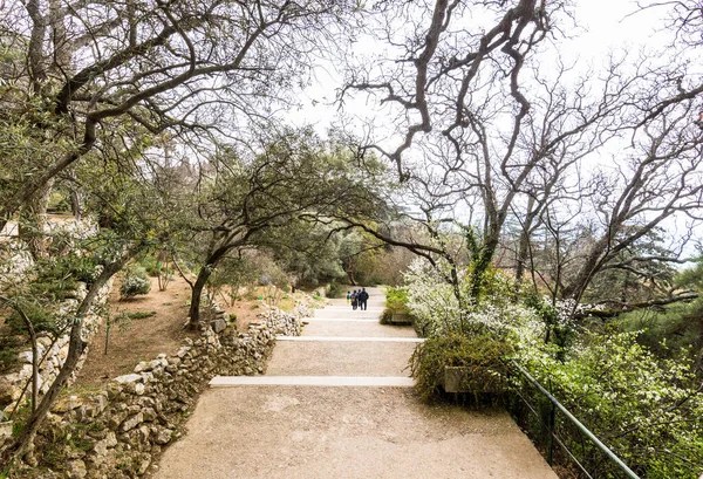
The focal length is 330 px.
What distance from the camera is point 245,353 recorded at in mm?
7172

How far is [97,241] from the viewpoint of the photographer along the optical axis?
283cm

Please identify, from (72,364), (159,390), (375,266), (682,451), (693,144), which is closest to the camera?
(72,364)

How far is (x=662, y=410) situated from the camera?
359cm

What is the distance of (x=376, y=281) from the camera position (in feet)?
86.3

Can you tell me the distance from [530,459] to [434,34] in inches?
184

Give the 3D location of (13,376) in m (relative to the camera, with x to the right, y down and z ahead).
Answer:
(-3.42, 1.39, 3.36)

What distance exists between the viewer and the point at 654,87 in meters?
6.06

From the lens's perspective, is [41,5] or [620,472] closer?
[41,5]

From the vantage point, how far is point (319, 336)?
9.30 m

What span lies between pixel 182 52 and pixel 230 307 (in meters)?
6.83

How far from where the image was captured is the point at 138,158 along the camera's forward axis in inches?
183

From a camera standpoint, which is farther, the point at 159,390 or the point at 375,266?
the point at 375,266

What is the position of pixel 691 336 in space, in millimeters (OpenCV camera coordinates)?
(7838, 2239, 7660)

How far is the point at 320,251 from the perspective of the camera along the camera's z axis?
303 inches

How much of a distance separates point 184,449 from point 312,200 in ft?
14.0

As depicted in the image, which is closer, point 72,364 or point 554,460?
point 72,364

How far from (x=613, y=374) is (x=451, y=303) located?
2.75m

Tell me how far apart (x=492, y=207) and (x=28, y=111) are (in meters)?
7.22

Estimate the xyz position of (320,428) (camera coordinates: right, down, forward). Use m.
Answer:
(-0.42, 2.52, 4.45)

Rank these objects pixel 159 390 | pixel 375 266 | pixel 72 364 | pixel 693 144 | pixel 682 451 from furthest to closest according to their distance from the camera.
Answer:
pixel 375 266
pixel 693 144
pixel 159 390
pixel 682 451
pixel 72 364

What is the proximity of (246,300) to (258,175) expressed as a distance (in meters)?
5.59

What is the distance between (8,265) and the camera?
2.39 metres
